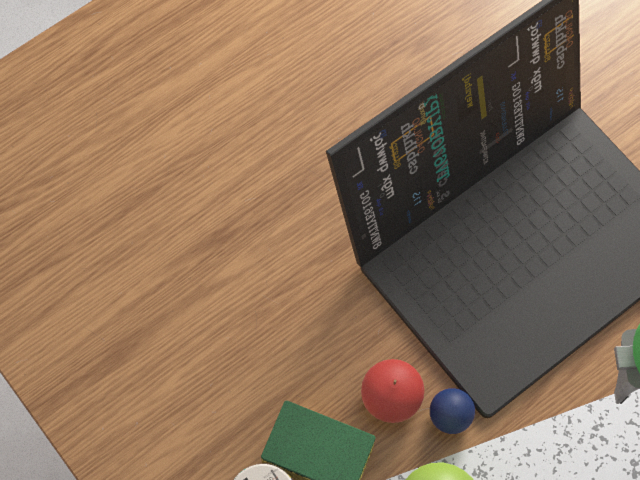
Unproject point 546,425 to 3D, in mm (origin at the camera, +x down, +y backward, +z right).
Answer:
(185, -1263, 226)

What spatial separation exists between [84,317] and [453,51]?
50.2cm

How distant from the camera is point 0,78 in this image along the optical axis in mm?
1399

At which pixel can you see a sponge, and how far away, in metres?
[316,446], 1.213 metres

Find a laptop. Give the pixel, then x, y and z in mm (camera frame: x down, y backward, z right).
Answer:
(496, 209), at (-32, -1335, 186)

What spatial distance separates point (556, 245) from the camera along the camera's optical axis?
1.319 meters

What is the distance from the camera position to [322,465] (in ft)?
3.959

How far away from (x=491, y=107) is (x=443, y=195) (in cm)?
10.8

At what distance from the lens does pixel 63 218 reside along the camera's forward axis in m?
1.340

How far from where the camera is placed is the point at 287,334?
4.251 ft

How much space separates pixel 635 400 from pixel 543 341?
0.356 feet

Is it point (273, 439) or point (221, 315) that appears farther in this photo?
point (221, 315)

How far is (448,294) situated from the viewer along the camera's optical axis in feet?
4.262

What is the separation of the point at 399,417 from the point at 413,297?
0.444 feet

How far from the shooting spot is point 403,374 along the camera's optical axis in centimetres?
122.4

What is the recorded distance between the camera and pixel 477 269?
1.309 meters

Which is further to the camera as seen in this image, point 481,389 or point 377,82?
point 377,82

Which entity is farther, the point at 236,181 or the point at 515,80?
the point at 236,181

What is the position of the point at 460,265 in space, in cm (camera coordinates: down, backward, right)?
(2.6, -131.1, 14.6)
